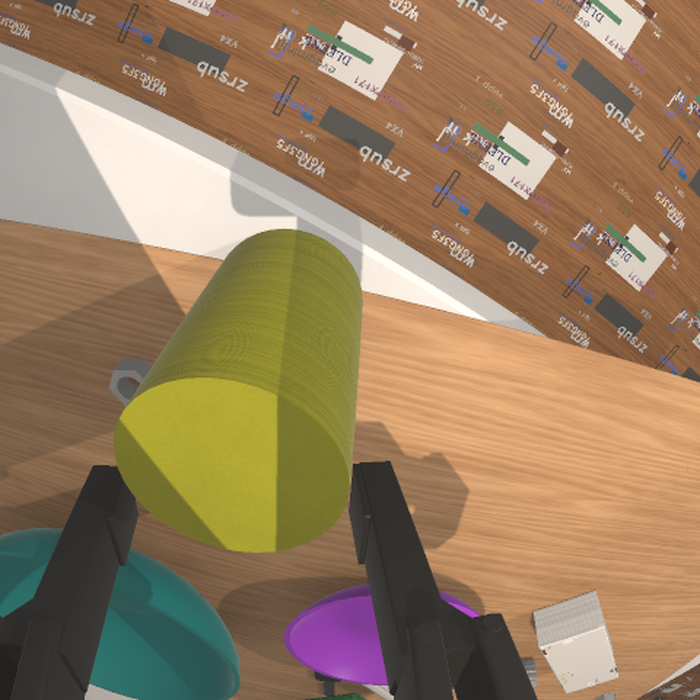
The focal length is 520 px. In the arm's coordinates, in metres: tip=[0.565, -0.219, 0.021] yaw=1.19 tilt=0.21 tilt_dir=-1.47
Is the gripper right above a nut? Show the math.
Nut: at (126, 385)
Where the gripper would land: (266, 407)
Gap right in the image ~ -0.054 m
Gap up in the image ~ 0.005 m
Image right, in the arm's axes = (cos(yaw), sin(yaw)) = (cos(1.19), sin(1.19)) = (0.372, 0.928)
Image up, in the arm's axes = (-sin(yaw), cos(yaw)) = (-0.928, 0.372)
Move = gap right * image right + gap up * image up = -0.054 * (0.372, 0.928) + 0.005 * (-0.928, 0.372) = (-0.025, -0.048) m
Goal = tip + move = (0.565, -0.219) + (-0.025, -0.048) = (0.540, -0.267) m
Length of the move = sqrt((-0.025)**2 + (-0.048)**2) = 0.054 m
Lined up (within 0.02 m)? 0.054 >= 0.02, so no
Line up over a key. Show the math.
Key: at (327, 683)
Where the gripper would land: (266, 407)
Gap right in the image ~ 0.036 m
Gap up in the image ~ -0.242 m
Image right, in the arm's axes = (cos(yaw), sin(yaw)) = (cos(1.19), sin(1.19)) = (0.372, 0.928)
Image up, in the arm's axes = (-sin(yaw), cos(yaw)) = (-0.928, 0.372)
Move = gap right * image right + gap up * image up = 0.036 * (0.372, 0.928) + (-0.242) * (-0.928, 0.372) = (0.238, -0.057) m
Goal = tip + move = (0.565, -0.219) + (0.238, -0.057) = (0.803, -0.276) m
Length of the move = sqrt(0.238**2 + (-0.057)**2) = 0.245 m
Lined up before the move (within 0.02 m)? 0.245 >= 0.02, so no
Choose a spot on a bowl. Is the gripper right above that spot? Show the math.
Bowl: at (344, 636)
Where the gripper would land: (266, 407)
Gap right in the image ~ 0.041 m
Gap up in the image ~ -0.158 m
Image right, in the arm's axes = (cos(yaw), sin(yaw)) = (cos(1.19), sin(1.19)) = (0.372, 0.928)
Image up, in the arm's axes = (-sin(yaw), cos(yaw)) = (-0.928, 0.372)
Move = gap right * image right + gap up * image up = 0.041 * (0.372, 0.928) + (-0.158) * (-0.928, 0.372) = (0.162, -0.021) m
Goal = tip + move = (0.565, -0.219) + (0.162, -0.021) = (0.727, -0.240) m
Length of the move = sqrt(0.162**2 + (-0.021)**2) = 0.163 m
Lined up (within 0.02 m)? 0.163 >= 0.02, so no
